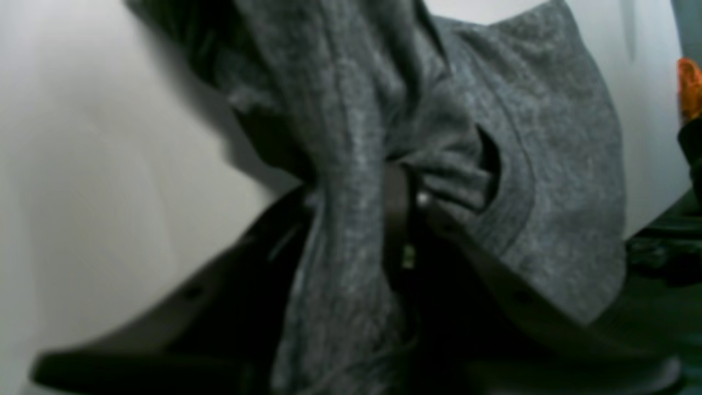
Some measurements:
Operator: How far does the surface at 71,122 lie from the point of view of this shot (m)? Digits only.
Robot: 0.071
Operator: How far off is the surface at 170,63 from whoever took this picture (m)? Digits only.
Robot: 0.081
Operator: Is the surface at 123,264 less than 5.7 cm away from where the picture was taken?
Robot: no
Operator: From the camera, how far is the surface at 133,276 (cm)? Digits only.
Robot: 7.9
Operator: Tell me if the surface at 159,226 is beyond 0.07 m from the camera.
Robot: yes
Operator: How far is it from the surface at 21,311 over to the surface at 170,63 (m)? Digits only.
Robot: 0.070
